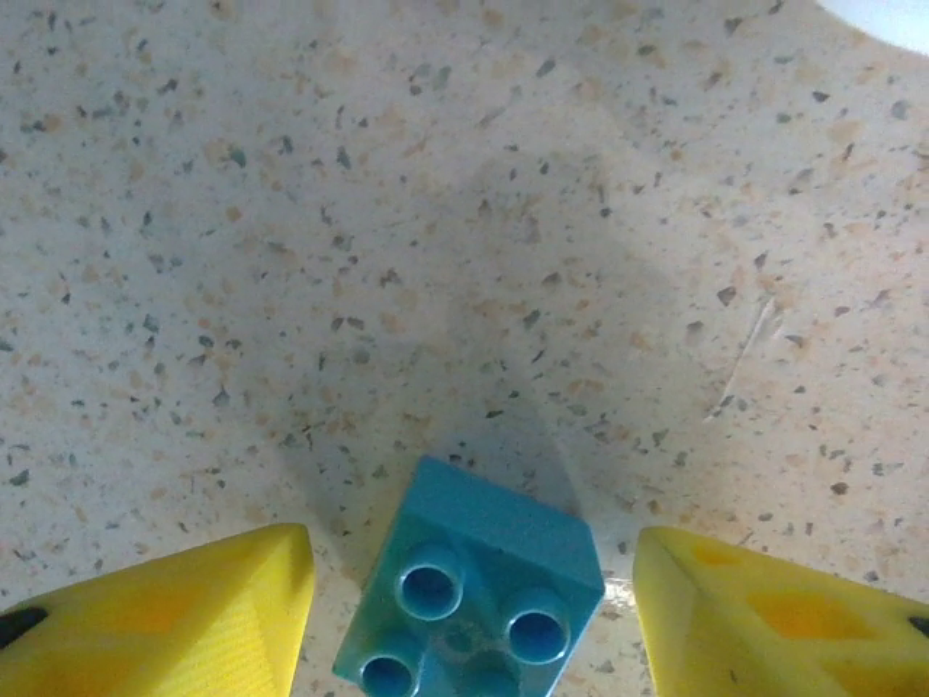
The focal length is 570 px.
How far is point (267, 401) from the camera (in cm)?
9.7
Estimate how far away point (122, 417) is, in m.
0.100
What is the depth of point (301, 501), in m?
0.101
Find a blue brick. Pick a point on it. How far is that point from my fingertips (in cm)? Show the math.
Where the fingertips would meet: pixel (472, 555), depth ≈ 9.3 cm
Blue brick: pixel (482, 596), depth ≈ 7.8 cm
Ahead = object depth − fingertip depth = 7.8 − 9.3 = -1.5 cm
Right of the fingertips ≈ 0.1 cm
Down from the fingertips ≈ 0.0 cm
Total distance = √(ahead² + right² + down²) = √((-1.5)² + 0.1² + 0.0²) = 1.5 cm
